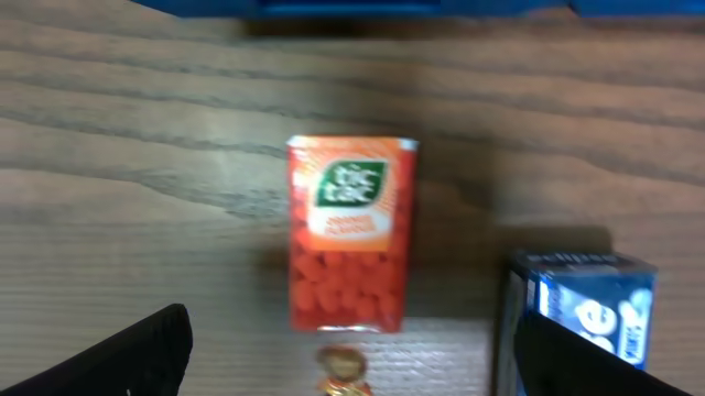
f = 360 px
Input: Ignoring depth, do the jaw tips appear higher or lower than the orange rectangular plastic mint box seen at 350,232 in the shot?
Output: lower
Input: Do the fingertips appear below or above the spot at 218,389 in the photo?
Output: above
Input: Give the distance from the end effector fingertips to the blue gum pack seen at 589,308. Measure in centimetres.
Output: 7.2 cm
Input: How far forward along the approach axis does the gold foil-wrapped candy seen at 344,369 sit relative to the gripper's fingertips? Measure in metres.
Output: 0.020 m
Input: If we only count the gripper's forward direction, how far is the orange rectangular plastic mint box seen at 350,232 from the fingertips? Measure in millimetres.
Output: 23 mm
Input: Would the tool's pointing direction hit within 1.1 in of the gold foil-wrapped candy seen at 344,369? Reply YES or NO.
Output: NO
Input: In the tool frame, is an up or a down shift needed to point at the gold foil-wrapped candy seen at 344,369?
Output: down
